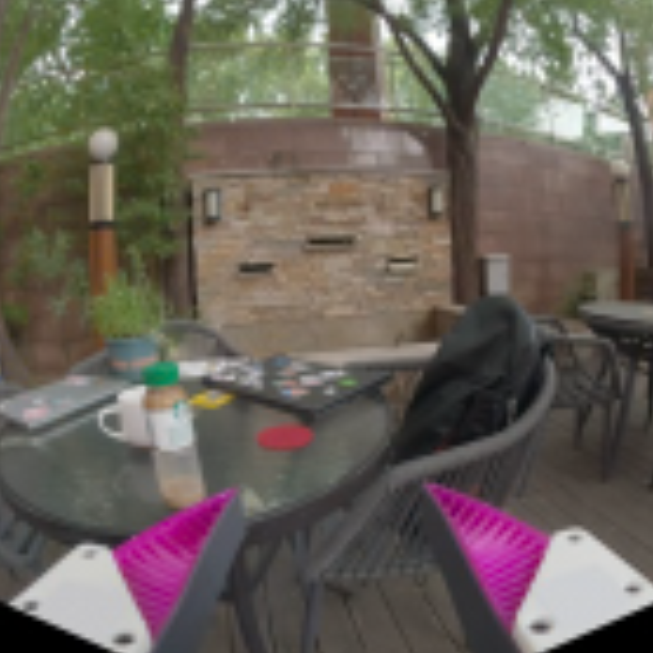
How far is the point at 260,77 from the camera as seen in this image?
11.299 feet

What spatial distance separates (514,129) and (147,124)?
3972 millimetres

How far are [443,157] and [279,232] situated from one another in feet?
6.35

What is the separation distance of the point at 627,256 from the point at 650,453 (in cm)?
293.5

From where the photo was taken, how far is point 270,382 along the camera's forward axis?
0.83 meters

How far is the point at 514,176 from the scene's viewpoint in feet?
13.93

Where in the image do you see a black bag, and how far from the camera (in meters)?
[476, 373], 0.777 meters

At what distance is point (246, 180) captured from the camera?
140.07 inches

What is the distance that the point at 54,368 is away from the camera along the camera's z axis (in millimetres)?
3287

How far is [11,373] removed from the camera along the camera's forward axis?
2866 millimetres

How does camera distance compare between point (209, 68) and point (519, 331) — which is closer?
point (519, 331)

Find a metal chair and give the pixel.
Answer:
[368,514]

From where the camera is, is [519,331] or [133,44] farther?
[133,44]

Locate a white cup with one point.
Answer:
(119, 420)

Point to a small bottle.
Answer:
(162,401)

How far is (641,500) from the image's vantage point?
1.27 metres

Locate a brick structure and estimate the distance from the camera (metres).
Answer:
(321, 223), 3.781 metres

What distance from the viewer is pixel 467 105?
3.67 metres

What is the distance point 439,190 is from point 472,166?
18.04 inches

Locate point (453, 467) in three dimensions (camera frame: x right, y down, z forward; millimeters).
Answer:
(192, 213, 577)

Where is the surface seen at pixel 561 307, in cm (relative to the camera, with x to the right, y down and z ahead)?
(304.8, -25.4, 472.6)

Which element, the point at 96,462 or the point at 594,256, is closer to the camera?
the point at 96,462

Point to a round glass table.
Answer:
(218,467)
